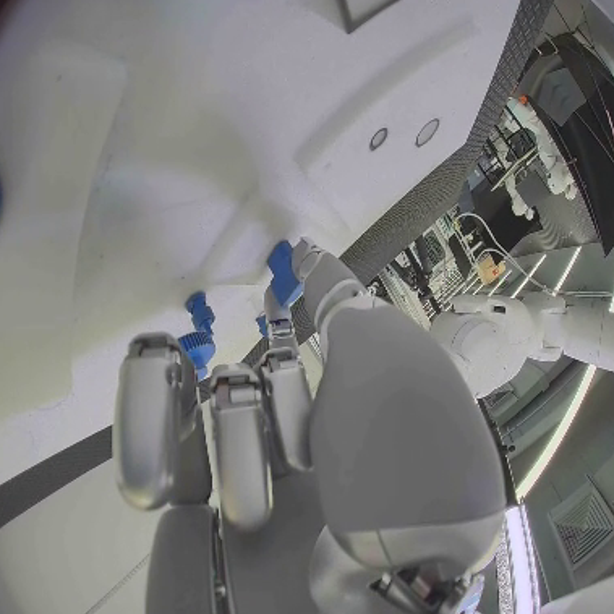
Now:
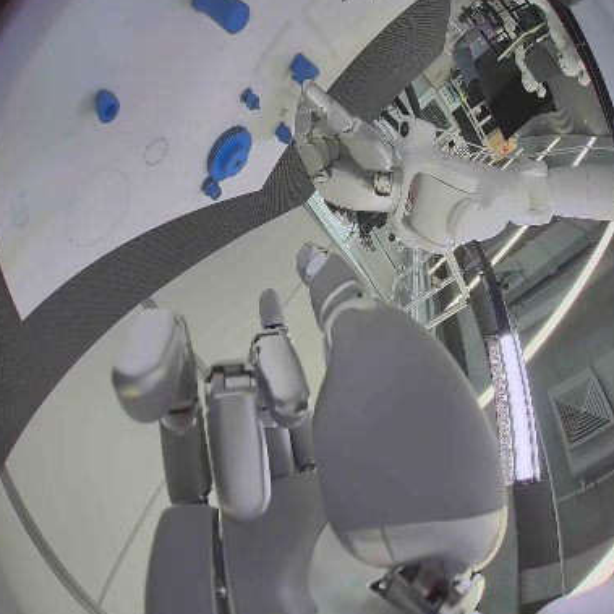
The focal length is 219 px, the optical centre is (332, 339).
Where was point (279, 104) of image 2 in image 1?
[258, 295]
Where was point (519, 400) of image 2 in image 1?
[523, 579]
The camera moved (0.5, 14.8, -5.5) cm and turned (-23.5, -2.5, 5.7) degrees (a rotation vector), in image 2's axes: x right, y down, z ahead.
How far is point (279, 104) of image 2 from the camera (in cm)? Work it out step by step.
Match in image 1: (258, 295)
Lens distortion: too large to triangulate
Depth by eye ≈ 21.7 cm
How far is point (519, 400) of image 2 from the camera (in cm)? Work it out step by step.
Match in image 1: (523, 579)
Lens distortion: too large to triangulate
Depth by eye ≈ 49.4 cm
